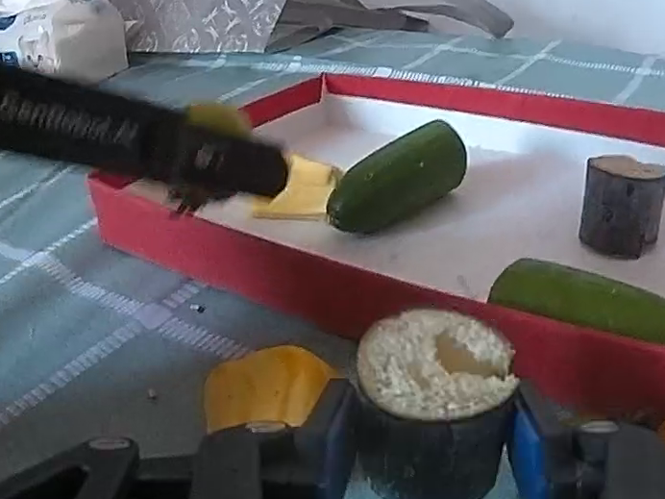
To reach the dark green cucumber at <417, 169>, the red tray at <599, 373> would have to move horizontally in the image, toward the left.
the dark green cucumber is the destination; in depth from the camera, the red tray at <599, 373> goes farther
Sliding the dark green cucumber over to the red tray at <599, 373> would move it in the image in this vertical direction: down.
